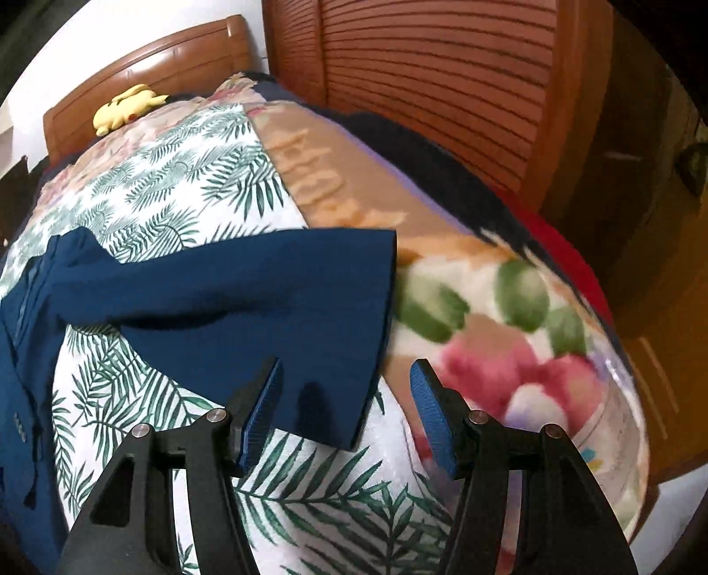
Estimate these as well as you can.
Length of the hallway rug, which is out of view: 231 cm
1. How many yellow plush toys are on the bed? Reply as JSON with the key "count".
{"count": 1}
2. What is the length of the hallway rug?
The hallway rug is 231 cm long.
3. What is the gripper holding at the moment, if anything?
Nothing, it's empty
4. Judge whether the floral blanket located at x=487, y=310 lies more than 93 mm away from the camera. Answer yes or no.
yes
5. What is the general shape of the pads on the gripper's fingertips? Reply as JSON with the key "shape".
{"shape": "rectangular"}
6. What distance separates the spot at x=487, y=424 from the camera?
71 mm
